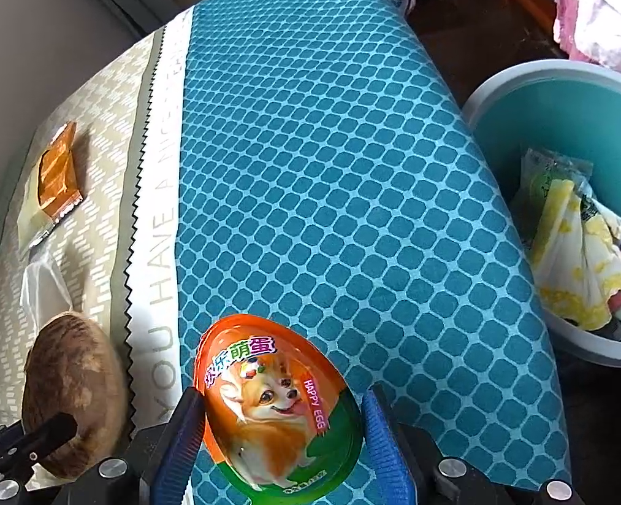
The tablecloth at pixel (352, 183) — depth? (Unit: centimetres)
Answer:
19.4 centimeters.
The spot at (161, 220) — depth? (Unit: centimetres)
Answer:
24.4 centimeters.
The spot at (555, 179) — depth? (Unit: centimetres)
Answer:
28.9 centimeters.
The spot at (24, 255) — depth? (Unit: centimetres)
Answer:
32.0 centimeters.
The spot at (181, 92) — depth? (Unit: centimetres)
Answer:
30.4 centimeters.
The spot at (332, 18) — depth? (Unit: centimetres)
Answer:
26.8 centimeters.
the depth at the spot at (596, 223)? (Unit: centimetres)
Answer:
26.8 centimeters.
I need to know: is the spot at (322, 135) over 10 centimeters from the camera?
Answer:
Yep.
